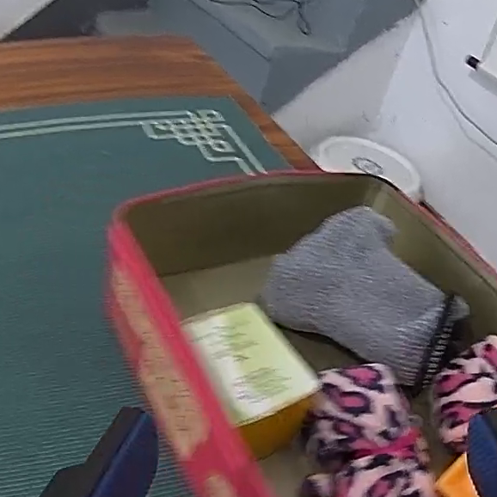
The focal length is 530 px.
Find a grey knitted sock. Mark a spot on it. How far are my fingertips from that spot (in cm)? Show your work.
Where the fingertips would meet: at (310, 412), depth ≈ 13.1 cm
Grey knitted sock: at (339, 285), depth ≈ 25.8 cm
Ahead = object depth − fingertip depth = 25.8 − 13.1 = 12.7 cm
Right of the fingertips ≈ 1.4 cm
Down from the fingertips ≈ -3.0 cm
Total distance = √(ahead² + right² + down²) = √(12.7² + 1.4² + (-3.0)²) = 13.1 cm
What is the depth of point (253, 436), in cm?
19.6
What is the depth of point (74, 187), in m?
0.333
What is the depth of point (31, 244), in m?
0.282
